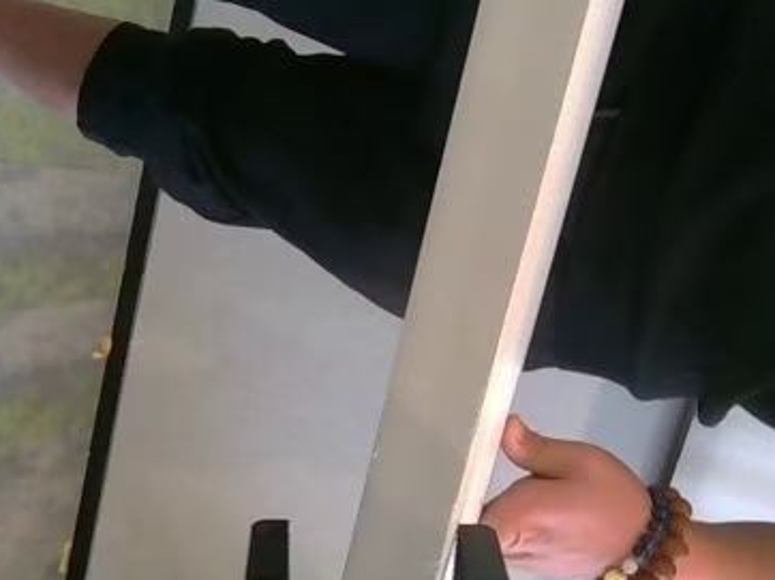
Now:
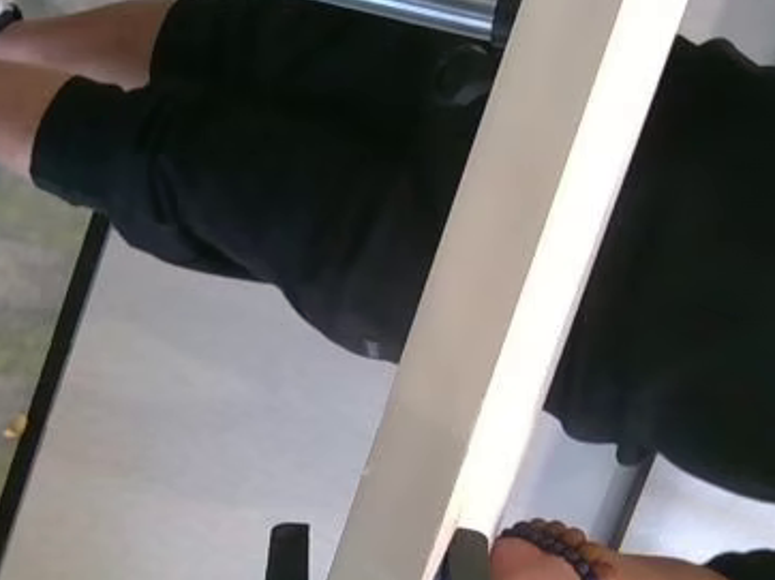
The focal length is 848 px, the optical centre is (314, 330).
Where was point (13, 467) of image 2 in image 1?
[105, 386]
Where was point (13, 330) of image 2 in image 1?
[90, 256]
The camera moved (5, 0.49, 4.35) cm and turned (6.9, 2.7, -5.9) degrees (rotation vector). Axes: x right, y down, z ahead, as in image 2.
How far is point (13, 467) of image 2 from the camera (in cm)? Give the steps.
Match in image 1: (105, 386)
Lens distortion: small
Without the rotation = (105, 386) rotated by (-6.9, -2.7, 5.9) degrees = (49, 466)
Disparity in x = 49 − 13 = 36 px
Pixels from centre = 49 − 314 = -265 px
Depth = (focal length × move right − pixels from centre × move ahead) / disparity = (848 × 5 − (-265) × 4.35) / 36 = (4240 − (-1152.75)) / 36 = 5392.75 / 36 = 149.8 cm
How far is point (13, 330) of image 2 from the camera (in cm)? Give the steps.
Match in image 1: (90, 256)
Lens distortion: small
Without the rotation = (90, 256) rotated by (-6.9, -2.7, 5.9) degrees = (52, 333)
Disparity in x = 52 − 13 = 39 px
Pixels from centre = 52 − 314 = -262 px
Depth = (focal length × move right − pixels from centre × move ahead) / disparity = (848 × 5 − (-262) × 4.35) / 39 = (4240 − (-1139.7)) / 39 = 5379.7 / 39 = 137.9 cm
